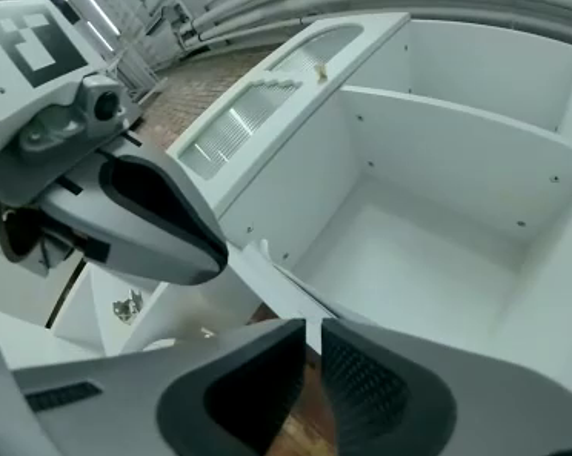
Quick one: the surface at (206, 92) or the surface at (375, 171), which is farther out from the camera? -> the surface at (206, 92)
What distance is there between the surface at (346, 51) and the surface at (119, 301) in cm? -> 66.3 cm
Find the depth of the surface at (156, 154). Report lengths in cm. -> 14.9 cm
Depth to the surface at (346, 51), please. Report lengths in cm. -> 35.9 cm
In this picture, how far from the camera is the surface at (279, 286) in cm? -> 23.2 cm
the surface at (119, 301) further from lens than the surface at (292, 117) -> yes
